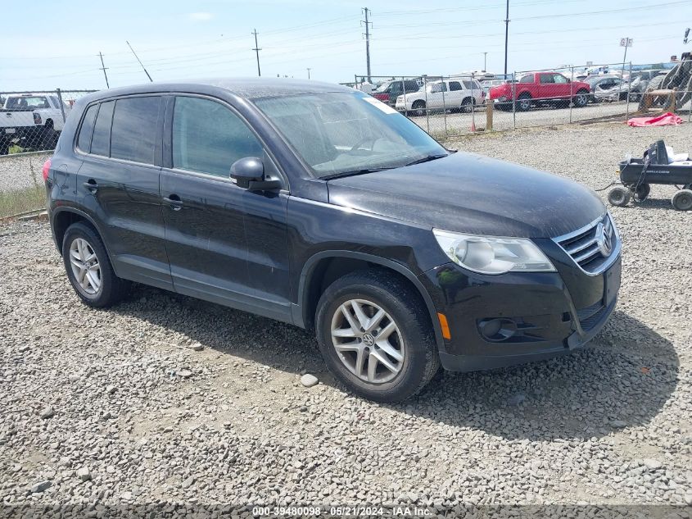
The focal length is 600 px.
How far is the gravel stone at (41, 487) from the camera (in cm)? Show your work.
Edges: (30, 490), (52, 483)
Real size: about 11.6 cm
Apparent size = sqrt((52 - 30)^2 + (490 - 483)^2) = 23 px
Depth = focal length * real size / apparent size = 600 * 11.6 / 23 = 302.6 cm
